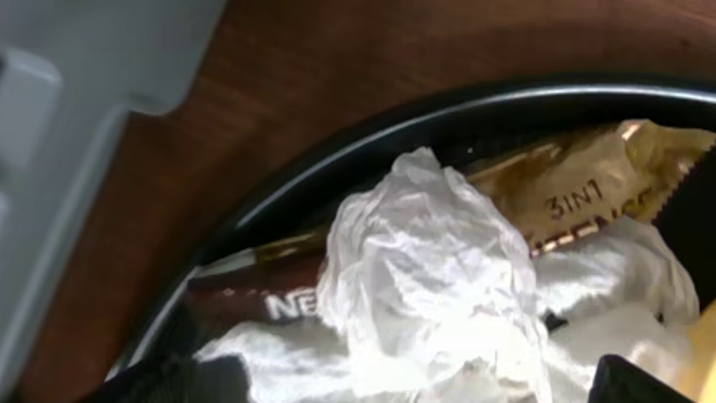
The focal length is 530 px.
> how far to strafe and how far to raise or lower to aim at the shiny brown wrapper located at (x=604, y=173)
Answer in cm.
right 6.7, up 0.8
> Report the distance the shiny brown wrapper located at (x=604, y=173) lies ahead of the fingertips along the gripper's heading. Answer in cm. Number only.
7.6
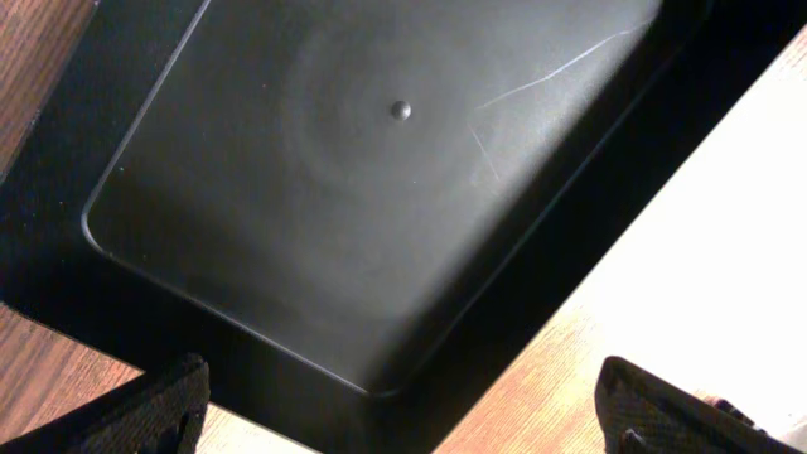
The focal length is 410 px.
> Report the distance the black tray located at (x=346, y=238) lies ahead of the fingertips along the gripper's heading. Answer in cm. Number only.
9.7
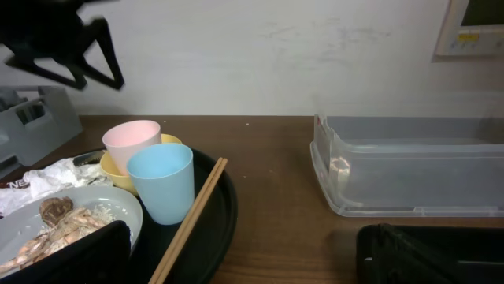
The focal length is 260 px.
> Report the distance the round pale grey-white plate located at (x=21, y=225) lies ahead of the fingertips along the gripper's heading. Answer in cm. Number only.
17.4
